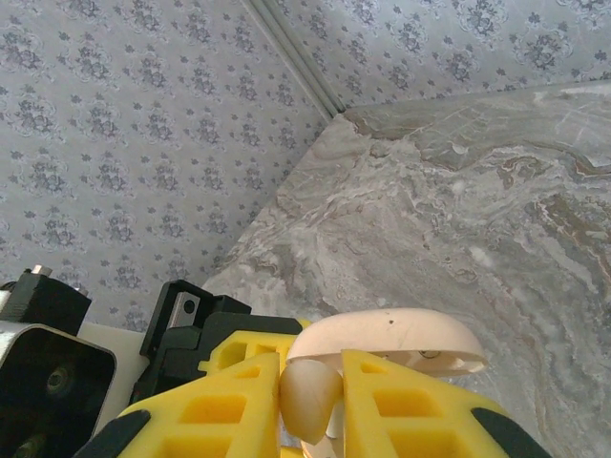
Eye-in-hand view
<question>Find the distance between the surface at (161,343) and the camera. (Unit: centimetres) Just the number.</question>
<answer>14.7</answer>
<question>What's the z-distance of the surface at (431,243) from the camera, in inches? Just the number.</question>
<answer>16.8</answer>
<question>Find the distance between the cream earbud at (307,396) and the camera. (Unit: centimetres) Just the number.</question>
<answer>8.4</answer>
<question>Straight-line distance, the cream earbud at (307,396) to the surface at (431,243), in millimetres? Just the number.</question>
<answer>371</answer>
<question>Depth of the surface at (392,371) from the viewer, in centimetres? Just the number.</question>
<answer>7.8</answer>
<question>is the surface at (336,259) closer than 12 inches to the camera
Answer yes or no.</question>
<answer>No</answer>
